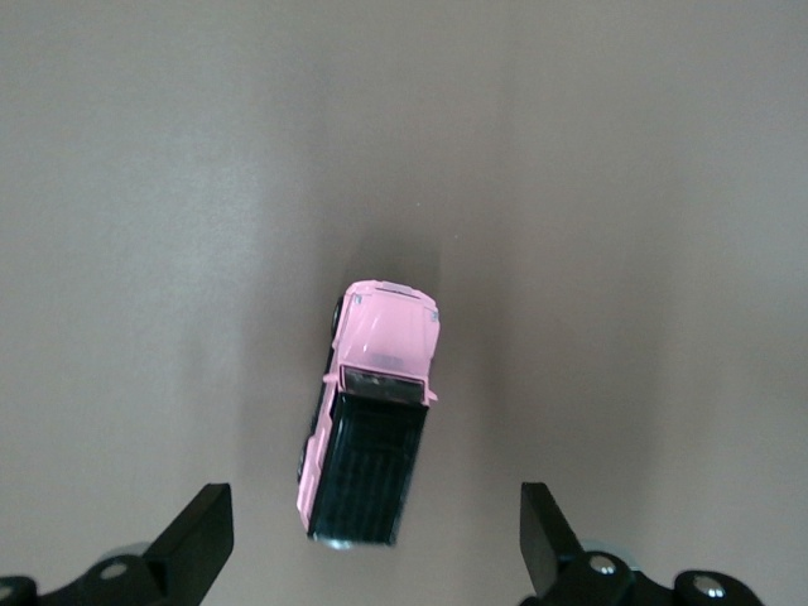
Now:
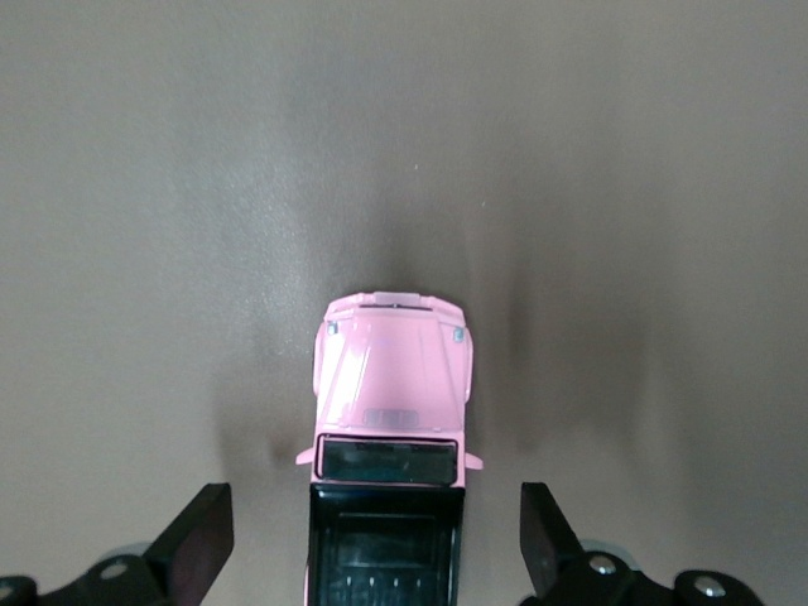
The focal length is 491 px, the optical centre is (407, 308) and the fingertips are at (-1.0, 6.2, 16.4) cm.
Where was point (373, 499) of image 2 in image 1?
[373, 407]
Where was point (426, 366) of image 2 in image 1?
[412, 333]
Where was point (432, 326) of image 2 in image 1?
[419, 309]
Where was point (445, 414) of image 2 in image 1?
[418, 364]
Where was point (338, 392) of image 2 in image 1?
[356, 340]
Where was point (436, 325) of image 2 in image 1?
[422, 308]
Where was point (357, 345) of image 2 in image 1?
[372, 313]
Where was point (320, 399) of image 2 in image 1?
[342, 343]
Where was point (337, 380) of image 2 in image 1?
[356, 333]
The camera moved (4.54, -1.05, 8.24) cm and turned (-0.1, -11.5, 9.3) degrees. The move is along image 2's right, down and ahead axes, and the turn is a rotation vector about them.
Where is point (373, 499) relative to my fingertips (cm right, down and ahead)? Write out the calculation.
Match in image 1: (373, 407)
Lens distortion: small
Corrected for the turn = (373, 407) rotated by (0.1, 11.5, -9.3) degrees = (488, 403)
Disparity in x = 488 - 373 = 115 px
Pixels from centre = 488 - 407 = 81 px
Depth = (focal length * move right - pixels from centre * move ahead) / disparity = (491 * 4.54 - 81 * 8.24) / 115 = (2229.14 - 667.44) / 115 = 1561.7 / 115 = 13.6 cm
Right of the camera = (x - centre x) * depth / focal length = (373 - 407) * 13.6 / 491 = -0.9 cm
Down from the camera = (y - centre y) * depth / focal length = (499 - 308) * 13.6 / 491 = 5.3 cm
Offset = (right, down, depth) - fingertips = (-0.9, 5.3, 13.6) - (-1.0, 6.2, 16.4) = (0.1, -0.9, -2.8) cm
If I closed now, would that point be between the fingertips? maybe
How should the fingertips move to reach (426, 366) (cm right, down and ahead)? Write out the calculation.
Match in image 1: (412, 333)
Lens distortion: small
Corrected for the turn = (412, 333) rotated by (0.1, 11.5, -9.3) degrees = (516, 323)
Disparity in x = 516 - 426 = 90 px
Pixels from centre = 516 - 407 = 109 px
Depth = (focal length * move right - pixels from centre * move ahead) / disparity = (491 * 4.54 - 109 * 8.24) / 90 = (2229.14 - 898.16) / 90 = 1330.98 / 90 = 14.8 cm
Right of the camera = (x - centre x) * depth / focal length = (426 - 407) * 14.8 / 491 = 0.6 cm
Down from the camera = (y - centre y) * depth / focal length = (366 - 308) * 14.8 / 491 = 1.7 cm
Offset = (right, down, depth) - fingertips = (0.6, 1.7, 14.8) - (-1.0, 6.2, 16.4) = (1.6, -4.5, -1.6) cm
If I closed now, would that point be between the fingertips? no
